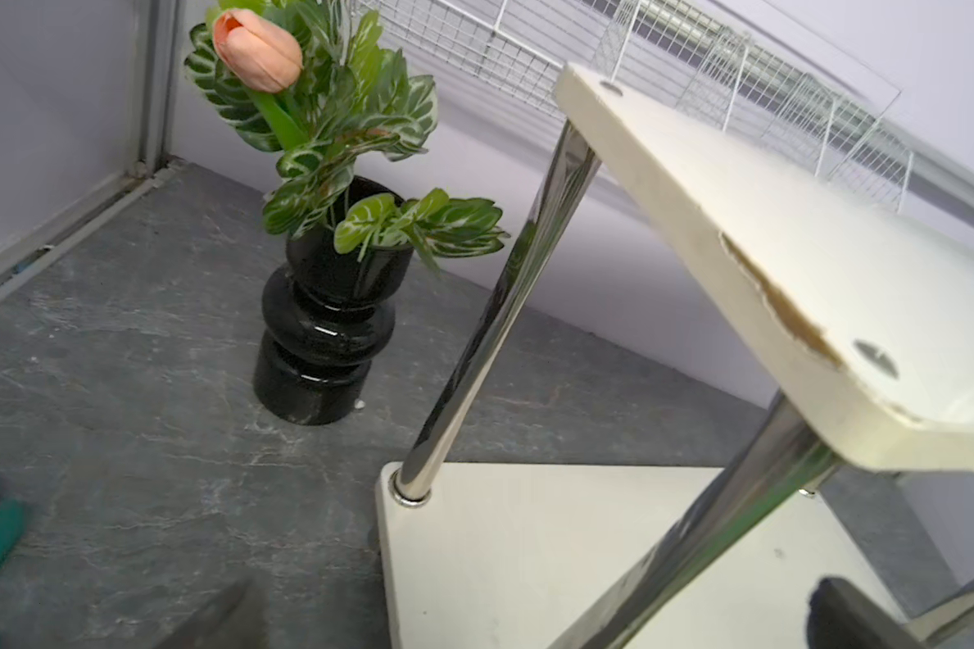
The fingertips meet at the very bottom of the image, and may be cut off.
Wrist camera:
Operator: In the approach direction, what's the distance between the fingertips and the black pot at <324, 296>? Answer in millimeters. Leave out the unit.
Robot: 296
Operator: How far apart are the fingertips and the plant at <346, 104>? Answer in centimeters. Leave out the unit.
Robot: 28.2
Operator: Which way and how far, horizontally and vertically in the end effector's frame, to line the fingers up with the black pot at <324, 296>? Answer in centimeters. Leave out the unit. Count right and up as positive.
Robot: [-14.4, -8.4]
